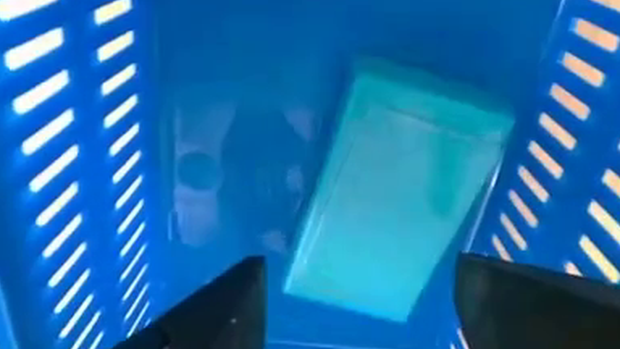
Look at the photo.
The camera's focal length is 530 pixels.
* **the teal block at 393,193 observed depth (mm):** 117
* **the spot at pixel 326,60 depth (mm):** 120
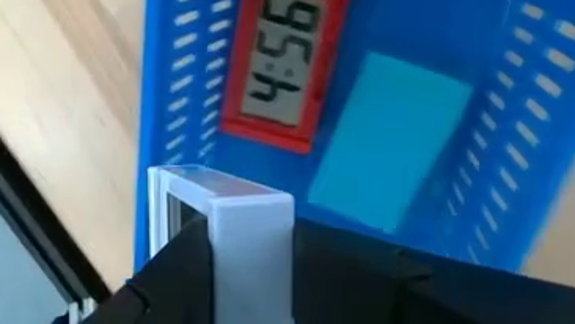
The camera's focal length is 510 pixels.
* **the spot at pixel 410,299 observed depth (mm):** 64
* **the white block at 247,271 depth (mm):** 92
